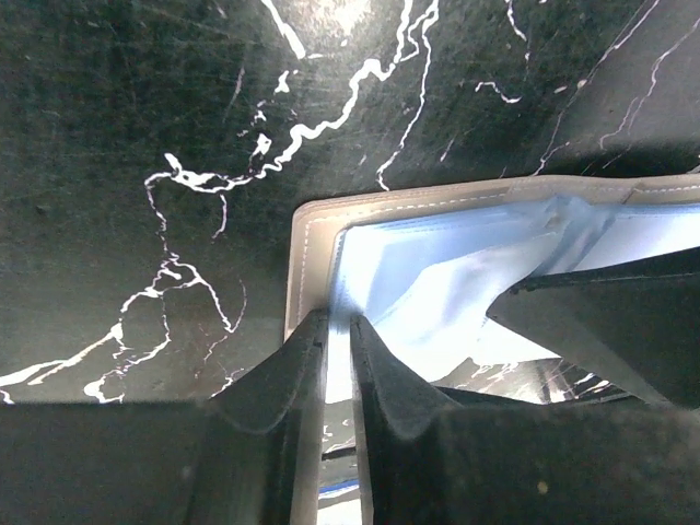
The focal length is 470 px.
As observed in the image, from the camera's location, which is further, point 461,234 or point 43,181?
point 461,234

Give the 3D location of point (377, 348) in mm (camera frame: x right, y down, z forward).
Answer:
(7, 20, 111)

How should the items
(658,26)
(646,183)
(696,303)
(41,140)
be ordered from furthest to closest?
(646,183) → (696,303) → (658,26) → (41,140)

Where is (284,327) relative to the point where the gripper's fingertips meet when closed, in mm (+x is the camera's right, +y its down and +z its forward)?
(-17, 2, 2)

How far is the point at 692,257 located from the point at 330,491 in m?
0.31

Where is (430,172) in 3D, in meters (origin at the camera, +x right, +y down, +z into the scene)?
(0.020, -0.022, 0.117)

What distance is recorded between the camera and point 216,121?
0.09m

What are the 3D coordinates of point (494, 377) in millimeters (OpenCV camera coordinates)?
(81, 65, 265)

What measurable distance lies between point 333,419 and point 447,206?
0.485ft

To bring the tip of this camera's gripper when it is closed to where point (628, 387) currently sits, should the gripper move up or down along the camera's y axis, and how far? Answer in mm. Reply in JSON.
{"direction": "down", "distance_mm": 22}

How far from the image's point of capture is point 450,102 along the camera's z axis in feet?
0.33

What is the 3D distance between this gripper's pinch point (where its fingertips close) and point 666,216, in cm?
11.4

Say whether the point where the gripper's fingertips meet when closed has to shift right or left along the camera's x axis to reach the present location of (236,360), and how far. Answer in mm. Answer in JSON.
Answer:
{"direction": "left", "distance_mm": 34}

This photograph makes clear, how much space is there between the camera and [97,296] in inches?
4.50

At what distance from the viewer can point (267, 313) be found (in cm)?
14.3

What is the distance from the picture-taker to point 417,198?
0.401 ft

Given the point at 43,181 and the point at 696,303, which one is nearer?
the point at 43,181

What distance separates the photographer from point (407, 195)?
0.394 ft

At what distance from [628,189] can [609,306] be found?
0.04m

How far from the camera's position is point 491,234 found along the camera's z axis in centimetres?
13.5

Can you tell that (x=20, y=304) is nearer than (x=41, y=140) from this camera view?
No

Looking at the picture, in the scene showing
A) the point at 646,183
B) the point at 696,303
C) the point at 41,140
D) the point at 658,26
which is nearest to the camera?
the point at 41,140

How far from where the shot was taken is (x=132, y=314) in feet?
0.41

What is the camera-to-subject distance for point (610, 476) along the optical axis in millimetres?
30

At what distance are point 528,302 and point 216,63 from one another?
124mm

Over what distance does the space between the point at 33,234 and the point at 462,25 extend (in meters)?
0.09
